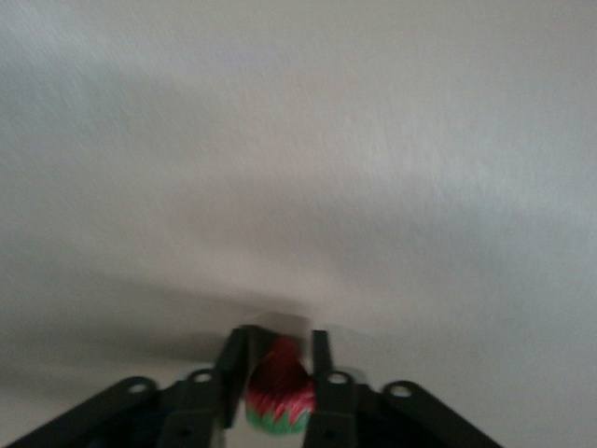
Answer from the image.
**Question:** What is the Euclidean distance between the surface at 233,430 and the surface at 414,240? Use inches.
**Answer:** around 4.8 in

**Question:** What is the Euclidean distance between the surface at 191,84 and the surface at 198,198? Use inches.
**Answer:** around 1.7 in

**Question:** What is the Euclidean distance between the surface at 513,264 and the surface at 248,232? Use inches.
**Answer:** around 4.9 in

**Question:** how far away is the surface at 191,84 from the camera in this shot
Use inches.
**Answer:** around 5.3 in

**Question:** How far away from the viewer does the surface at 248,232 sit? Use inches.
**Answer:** around 5.9 in

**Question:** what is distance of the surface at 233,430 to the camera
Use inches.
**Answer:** around 6.6 in

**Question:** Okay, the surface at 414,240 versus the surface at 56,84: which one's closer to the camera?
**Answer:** the surface at 56,84

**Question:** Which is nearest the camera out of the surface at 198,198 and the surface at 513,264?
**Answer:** the surface at 198,198

